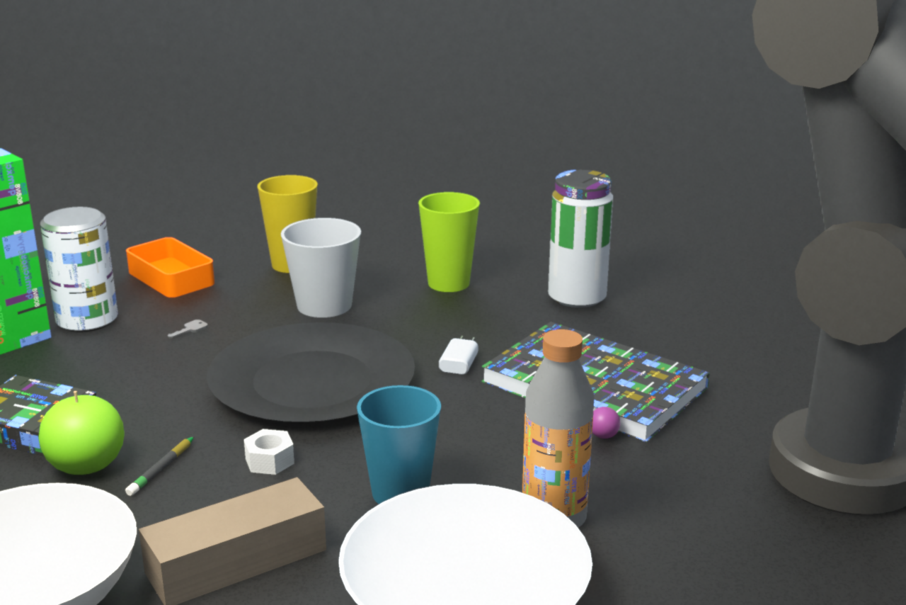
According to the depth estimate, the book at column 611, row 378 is 1.12 meters from the camera.
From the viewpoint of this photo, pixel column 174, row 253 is 1.42 meters away.
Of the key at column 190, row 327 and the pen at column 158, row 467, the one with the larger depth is the key.
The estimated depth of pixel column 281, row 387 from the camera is 1.13 meters.
